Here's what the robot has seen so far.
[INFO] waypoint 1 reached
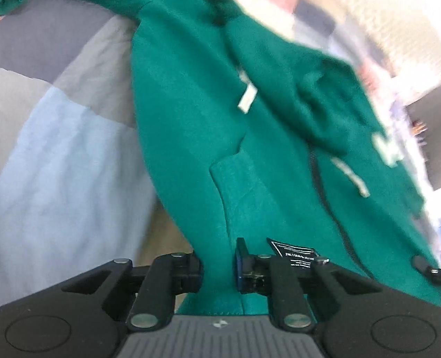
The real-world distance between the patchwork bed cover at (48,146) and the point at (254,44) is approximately 14.4 inches.
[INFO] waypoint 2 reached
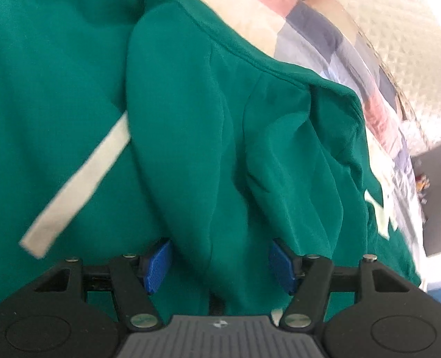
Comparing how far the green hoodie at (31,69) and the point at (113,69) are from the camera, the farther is the point at (113,69).
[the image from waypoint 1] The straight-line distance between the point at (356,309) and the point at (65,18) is 17.7 inches.
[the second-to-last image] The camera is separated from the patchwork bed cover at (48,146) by 8.6 inches.
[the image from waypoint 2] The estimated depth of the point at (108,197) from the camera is 6.4 inches.
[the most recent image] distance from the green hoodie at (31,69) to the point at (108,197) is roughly 4.3 inches
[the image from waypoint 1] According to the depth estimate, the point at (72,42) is 11.0 inches from the camera.
